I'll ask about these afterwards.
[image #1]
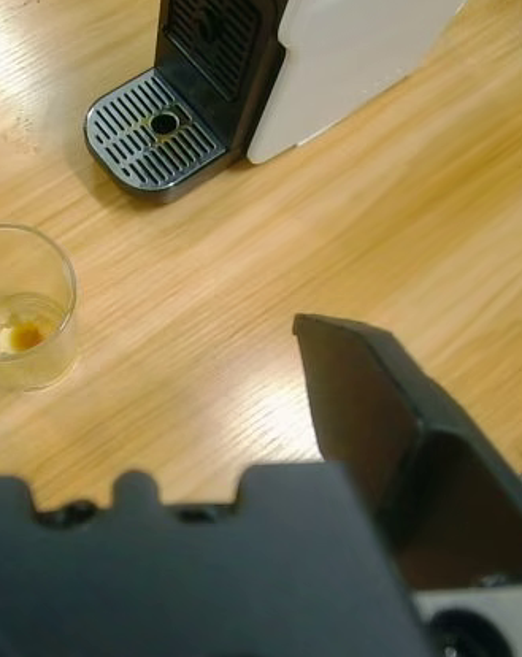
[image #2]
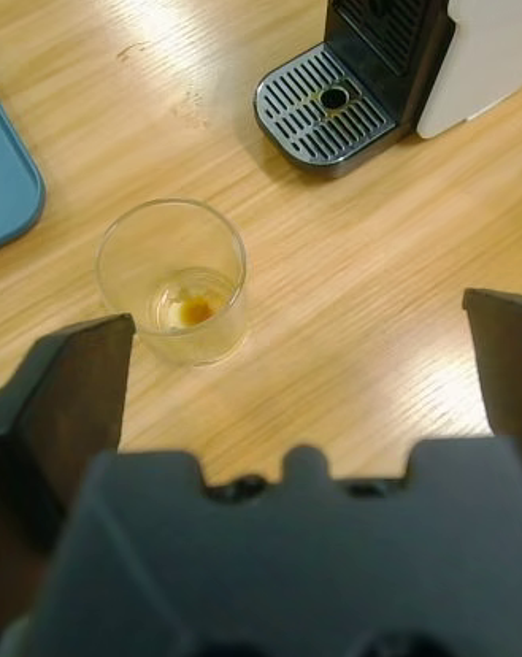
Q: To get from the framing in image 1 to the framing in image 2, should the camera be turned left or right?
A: left
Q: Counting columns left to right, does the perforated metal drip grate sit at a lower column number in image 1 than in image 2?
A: yes
